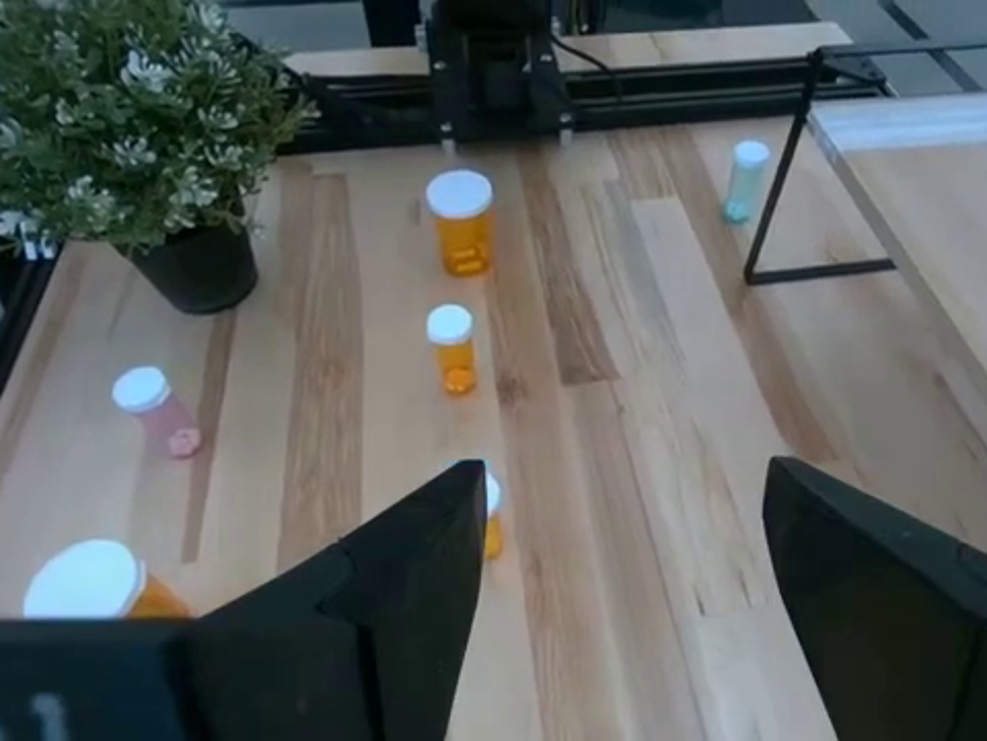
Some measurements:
Question: To make the pink bottle seen at (142, 394) bump the white round cap seen at (459, 194) by a sideways shove, should the shove go rightward or leftward, as the camera sees it?
Answer: rightward

Question: In a coordinate system for this image where y increases upward, would the pink bottle seen at (142, 394) get a higher y value than the white round cap seen at (459, 194)?
Answer: no

Question: When shrinking the frame from the right edge only, which survives the crop longest, the pink bottle seen at (142, 394) or the white round cap seen at (459, 194)?
Answer: the pink bottle

